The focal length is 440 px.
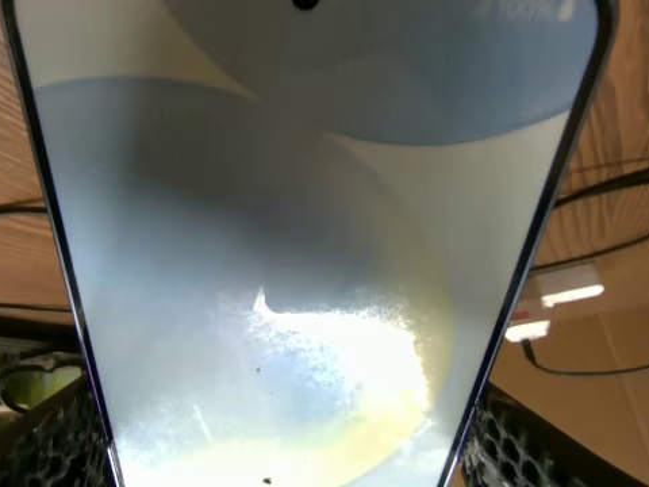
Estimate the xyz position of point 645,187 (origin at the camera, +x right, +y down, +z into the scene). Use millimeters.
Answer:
(206, -36, 297)

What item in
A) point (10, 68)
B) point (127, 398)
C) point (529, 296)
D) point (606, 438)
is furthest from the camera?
point (606, 438)

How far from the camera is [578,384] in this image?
76.9 centimetres

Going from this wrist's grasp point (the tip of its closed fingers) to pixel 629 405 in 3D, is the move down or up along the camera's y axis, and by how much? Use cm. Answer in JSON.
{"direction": "down", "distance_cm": 22.5}

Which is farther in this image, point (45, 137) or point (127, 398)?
point (127, 398)

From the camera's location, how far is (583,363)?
776 millimetres

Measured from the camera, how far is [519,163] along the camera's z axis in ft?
0.209

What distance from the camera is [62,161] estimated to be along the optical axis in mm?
60

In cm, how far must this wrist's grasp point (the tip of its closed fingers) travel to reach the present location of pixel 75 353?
42.2

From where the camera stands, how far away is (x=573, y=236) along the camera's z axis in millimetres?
370

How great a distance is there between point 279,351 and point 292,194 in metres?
0.028

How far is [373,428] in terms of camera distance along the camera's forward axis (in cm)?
8.5

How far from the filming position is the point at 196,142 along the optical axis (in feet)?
0.199

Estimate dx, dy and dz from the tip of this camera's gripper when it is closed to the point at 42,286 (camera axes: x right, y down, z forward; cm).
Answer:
(-20.2, -0.2, 21.7)

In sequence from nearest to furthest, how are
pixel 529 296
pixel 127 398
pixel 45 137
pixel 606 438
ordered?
pixel 45 137 < pixel 127 398 < pixel 529 296 < pixel 606 438

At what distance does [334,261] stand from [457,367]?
3.0cm

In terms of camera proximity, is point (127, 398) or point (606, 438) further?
point (606, 438)

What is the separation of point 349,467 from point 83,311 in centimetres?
6.0

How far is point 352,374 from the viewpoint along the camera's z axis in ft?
0.258

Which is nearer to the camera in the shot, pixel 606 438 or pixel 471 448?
pixel 471 448

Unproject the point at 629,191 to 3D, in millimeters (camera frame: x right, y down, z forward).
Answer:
(198, -34, 300)

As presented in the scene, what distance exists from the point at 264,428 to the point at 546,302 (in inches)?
18.21

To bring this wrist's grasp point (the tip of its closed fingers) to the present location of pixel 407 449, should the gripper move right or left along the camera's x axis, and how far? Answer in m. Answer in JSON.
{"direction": "right", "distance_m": 0.024}

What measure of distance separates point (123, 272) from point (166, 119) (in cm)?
2.6

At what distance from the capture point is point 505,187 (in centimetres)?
6.5

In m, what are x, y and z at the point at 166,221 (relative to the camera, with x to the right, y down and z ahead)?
(-0.024, -0.003, 0.065)

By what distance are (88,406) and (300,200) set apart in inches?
2.22
